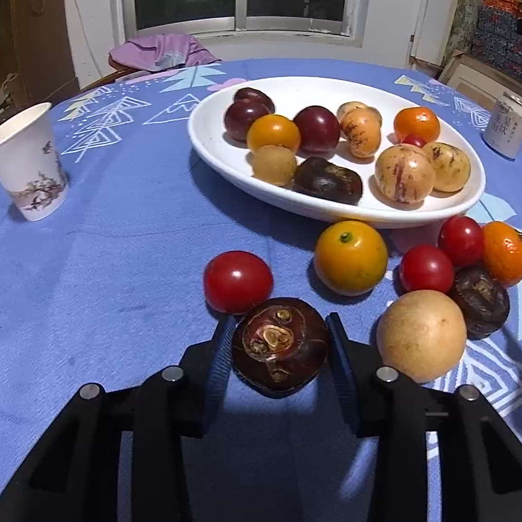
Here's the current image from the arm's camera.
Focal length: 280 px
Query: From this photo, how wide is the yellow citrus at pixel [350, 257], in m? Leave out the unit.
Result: 0.036
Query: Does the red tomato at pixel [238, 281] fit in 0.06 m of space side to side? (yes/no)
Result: yes
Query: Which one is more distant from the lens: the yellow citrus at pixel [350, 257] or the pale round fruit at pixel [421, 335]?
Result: yellow citrus
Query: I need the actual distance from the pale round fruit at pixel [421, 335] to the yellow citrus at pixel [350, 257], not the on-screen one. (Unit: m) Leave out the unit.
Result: 0.047
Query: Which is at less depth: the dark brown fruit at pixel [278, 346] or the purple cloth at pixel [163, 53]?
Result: dark brown fruit
